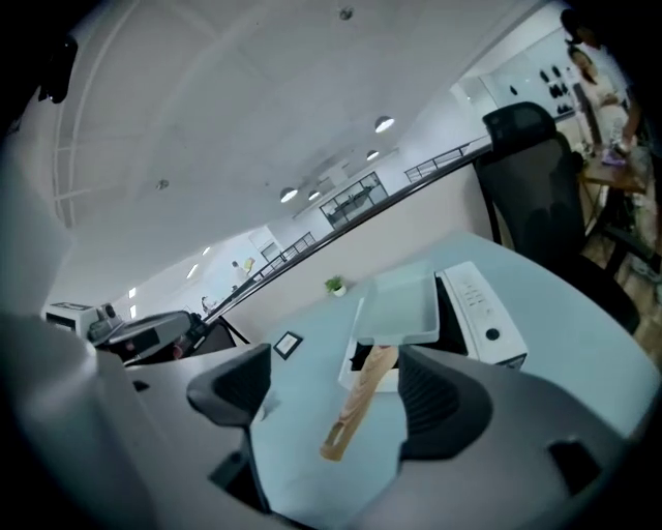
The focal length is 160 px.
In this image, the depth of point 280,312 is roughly 36.5 inches.
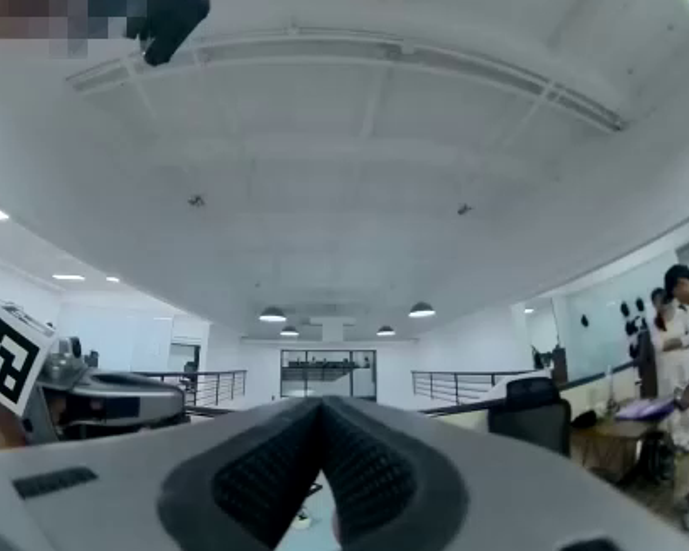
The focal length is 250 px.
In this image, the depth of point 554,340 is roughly 178.9 inches.
